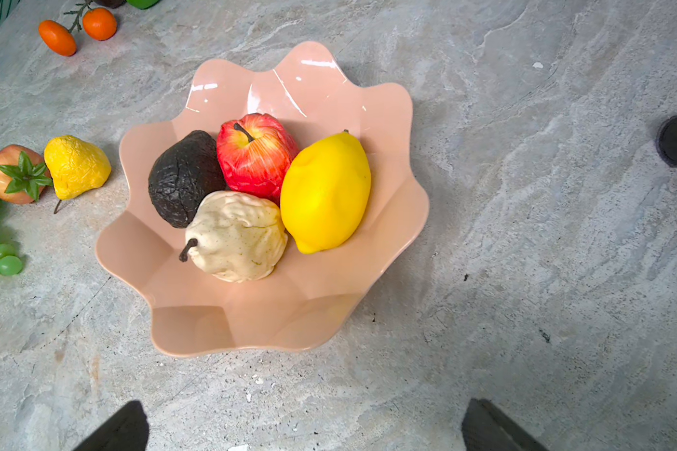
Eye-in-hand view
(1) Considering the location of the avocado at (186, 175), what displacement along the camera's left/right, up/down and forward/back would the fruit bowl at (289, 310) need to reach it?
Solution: left 78mm, up 91mm, forward 15mm
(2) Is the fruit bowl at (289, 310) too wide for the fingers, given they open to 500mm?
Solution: no
